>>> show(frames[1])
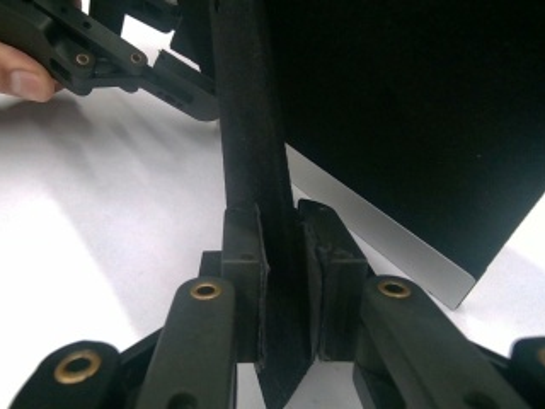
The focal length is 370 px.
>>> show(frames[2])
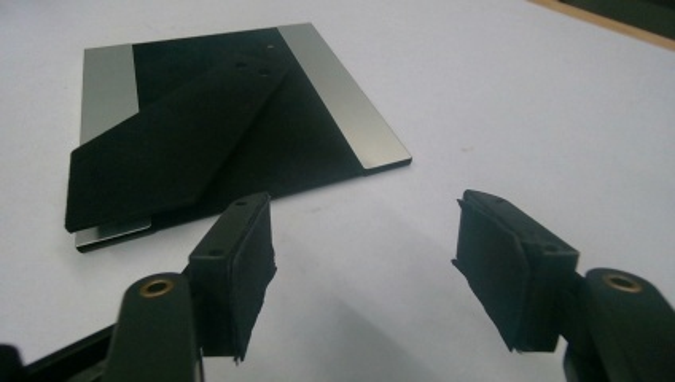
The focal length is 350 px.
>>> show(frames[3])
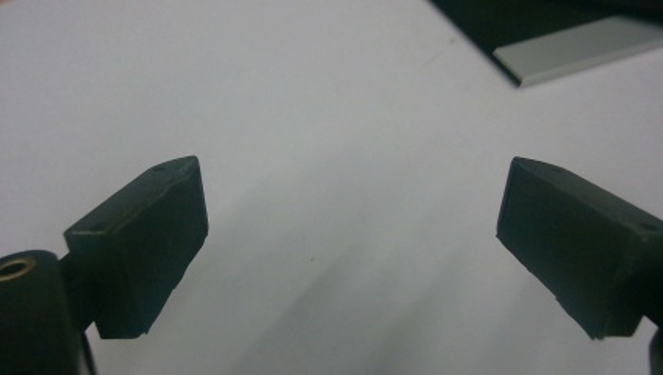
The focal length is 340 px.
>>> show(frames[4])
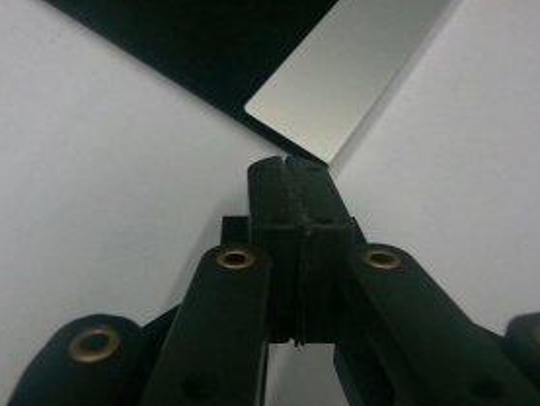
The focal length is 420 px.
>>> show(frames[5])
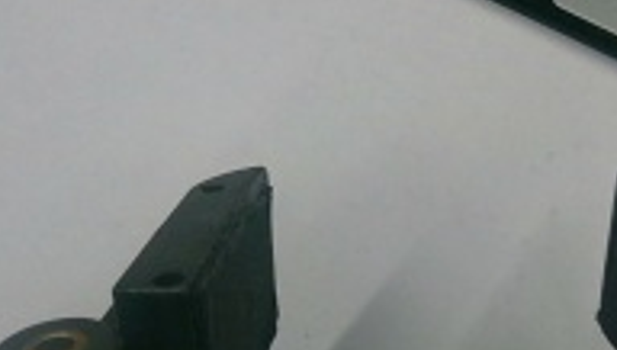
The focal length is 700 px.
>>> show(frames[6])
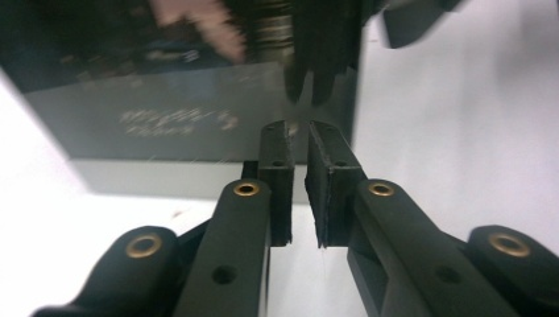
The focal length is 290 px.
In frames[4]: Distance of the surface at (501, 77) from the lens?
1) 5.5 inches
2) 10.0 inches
1) 5.5 inches
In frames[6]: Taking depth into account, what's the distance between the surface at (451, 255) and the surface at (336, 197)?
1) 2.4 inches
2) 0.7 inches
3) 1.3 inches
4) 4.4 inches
3) 1.3 inches
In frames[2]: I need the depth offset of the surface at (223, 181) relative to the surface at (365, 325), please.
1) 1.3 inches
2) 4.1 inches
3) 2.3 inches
1) 1.3 inches
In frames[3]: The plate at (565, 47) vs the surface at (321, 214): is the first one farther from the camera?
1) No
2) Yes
2) Yes
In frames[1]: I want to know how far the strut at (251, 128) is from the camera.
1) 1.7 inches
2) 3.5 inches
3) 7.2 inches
2) 3.5 inches
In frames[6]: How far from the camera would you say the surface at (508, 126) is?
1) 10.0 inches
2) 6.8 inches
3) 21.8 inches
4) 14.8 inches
2) 6.8 inches
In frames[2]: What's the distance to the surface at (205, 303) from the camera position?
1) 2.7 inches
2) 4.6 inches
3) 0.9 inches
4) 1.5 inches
1) 2.7 inches
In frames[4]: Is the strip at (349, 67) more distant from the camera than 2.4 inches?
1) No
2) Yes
2) Yes
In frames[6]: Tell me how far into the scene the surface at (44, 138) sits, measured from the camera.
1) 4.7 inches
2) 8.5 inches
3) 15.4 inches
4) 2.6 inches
2) 8.5 inches
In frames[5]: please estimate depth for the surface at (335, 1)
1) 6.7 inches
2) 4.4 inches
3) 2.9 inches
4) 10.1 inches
1) 6.7 inches
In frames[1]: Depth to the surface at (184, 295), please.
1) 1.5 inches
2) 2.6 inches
2) 2.6 inches
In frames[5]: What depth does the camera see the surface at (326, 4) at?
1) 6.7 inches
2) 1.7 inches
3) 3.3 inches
1) 6.7 inches
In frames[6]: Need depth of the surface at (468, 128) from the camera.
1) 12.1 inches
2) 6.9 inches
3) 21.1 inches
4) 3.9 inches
2) 6.9 inches
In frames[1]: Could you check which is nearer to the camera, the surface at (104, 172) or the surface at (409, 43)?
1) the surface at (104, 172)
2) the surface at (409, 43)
2) the surface at (409, 43)
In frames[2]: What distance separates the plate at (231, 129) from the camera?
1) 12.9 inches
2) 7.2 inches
2) 7.2 inches
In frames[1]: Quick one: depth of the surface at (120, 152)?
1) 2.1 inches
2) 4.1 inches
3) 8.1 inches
3) 8.1 inches
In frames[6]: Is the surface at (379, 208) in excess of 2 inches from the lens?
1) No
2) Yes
2) Yes
